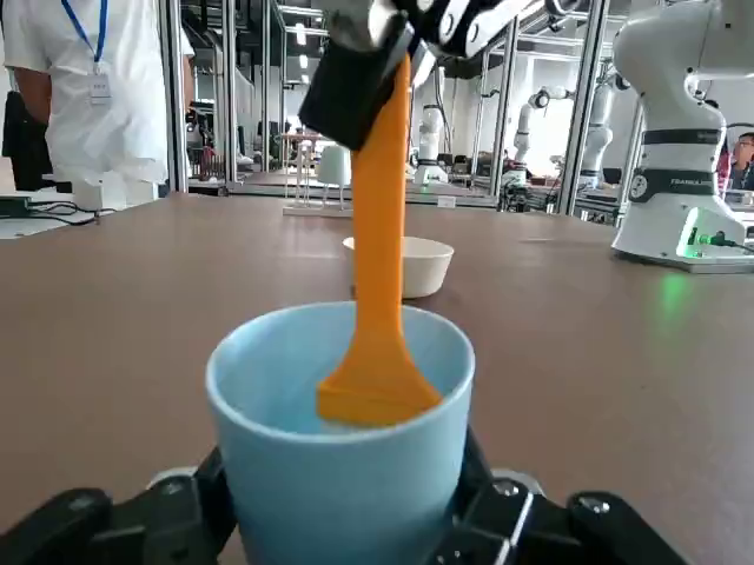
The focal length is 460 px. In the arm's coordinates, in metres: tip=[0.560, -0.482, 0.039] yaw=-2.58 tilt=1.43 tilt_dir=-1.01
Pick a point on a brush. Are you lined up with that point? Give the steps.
Brush: at (377, 277)
Spot straight below the gripper: (351, 540)
Error right in the image: about 0.005 m
Error up in the image: about -0.009 m, after correcting for the viewing angle (in raw pixels, the point is above the landing spot)
Image right, in the arm's axes = (cos(yaw), sin(yaw)) = (cos(-2.58), sin(-2.58)) = (-0.846, -0.533)
Image up, in the arm's axes = (-sin(yaw), cos(yaw)) = (0.533, -0.846)
Move = error right * image right + error up * image up = 0.005 * (-0.846, -0.533) + (-0.009) * (0.533, -0.846) = (-0.009, 0.005) m
Goal = tip + move = (0.560, -0.482) + (-0.009, 0.005) = (0.551, -0.477) m
Distance to move = sqrt((-0.009)^2 + 0.005^2) = 0.010 m
Lined up (within 0.02 m)? 0.010 < 0.02, so yes
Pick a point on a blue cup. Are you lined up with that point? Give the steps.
Blue cup: at (342, 441)
Spot straight below the gripper: (351, 540)
Error right in the image: about 0.000 m
Error up in the image: about -0.058 m, after correcting for the viewing angle (in raw pixels, the point is above the landing spot)
Image right, in the arm's axes = (cos(yaw), sin(yaw)) = (cos(-2.58), sin(-2.58)) = (-0.846, -0.533)
Image up, in the arm's axes = (-sin(yaw), cos(yaw)) = (0.533, -0.846)
Move = error right * image right + error up * image up = 0.000 * (-0.846, -0.533) + (-0.058) * (0.533, -0.846) = (-0.031, 0.049) m
Goal = tip + move = (0.560, -0.482) + (-0.031, 0.049) = (0.529, -0.433) m
Distance to move = sqrt((-0.031)^2 + 0.049^2) = 0.058 m
Lined up (within 0.02 m)? 0.058 >= 0.02, so no
